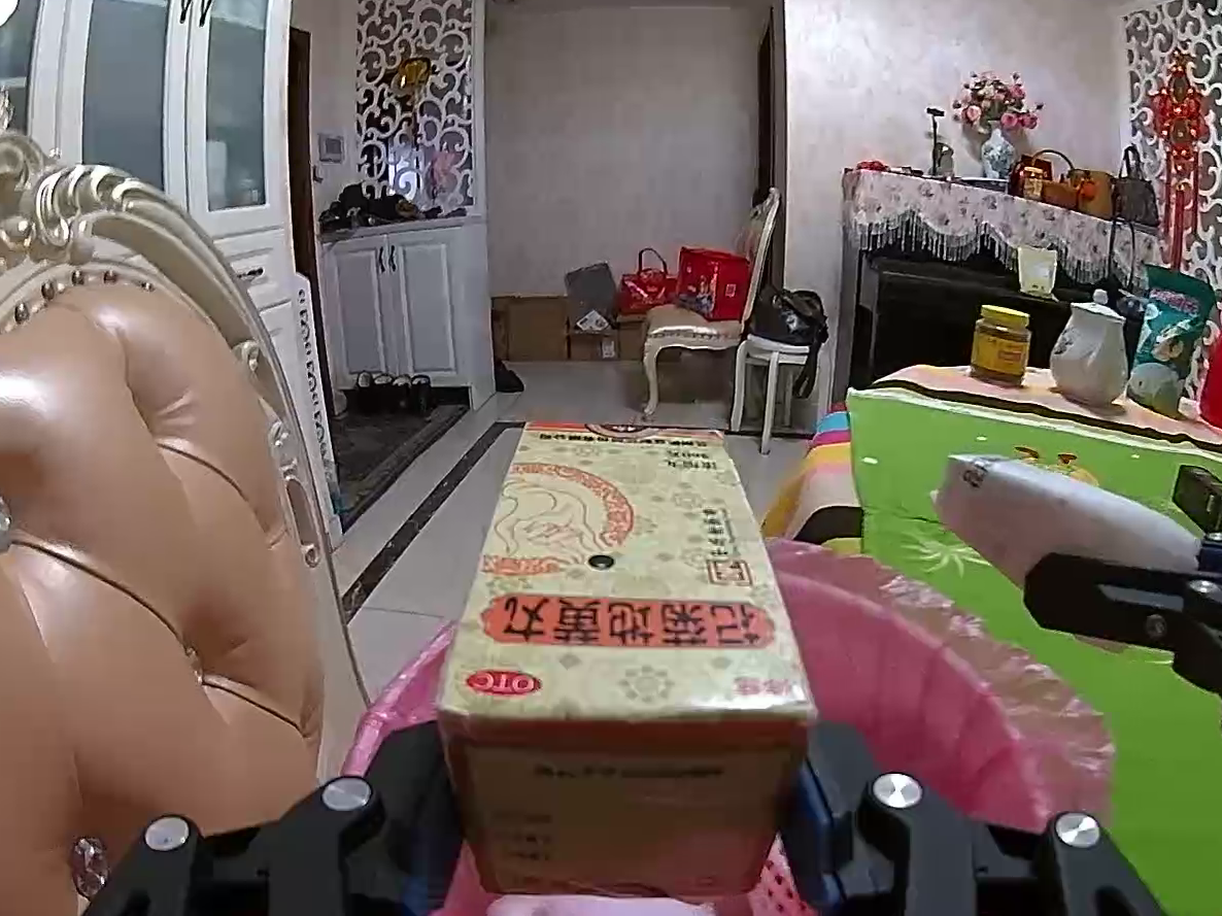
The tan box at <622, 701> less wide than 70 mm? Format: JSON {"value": true}
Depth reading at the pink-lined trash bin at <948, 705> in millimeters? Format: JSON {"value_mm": 224}
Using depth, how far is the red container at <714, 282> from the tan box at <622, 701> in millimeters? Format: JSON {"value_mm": 2876}
